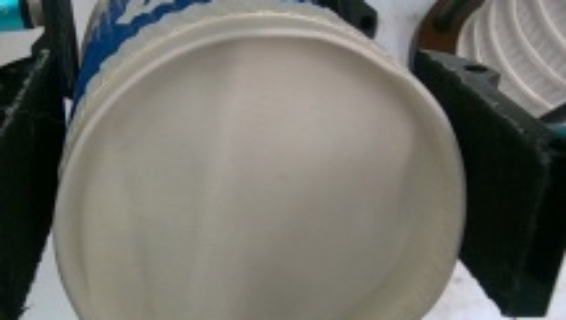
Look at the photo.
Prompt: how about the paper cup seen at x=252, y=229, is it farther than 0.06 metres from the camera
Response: Yep

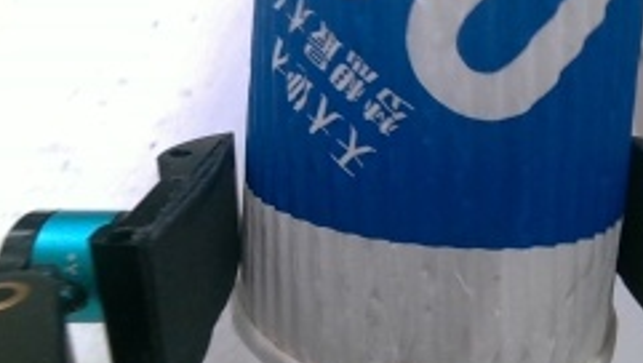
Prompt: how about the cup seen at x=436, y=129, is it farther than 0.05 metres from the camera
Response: Yep

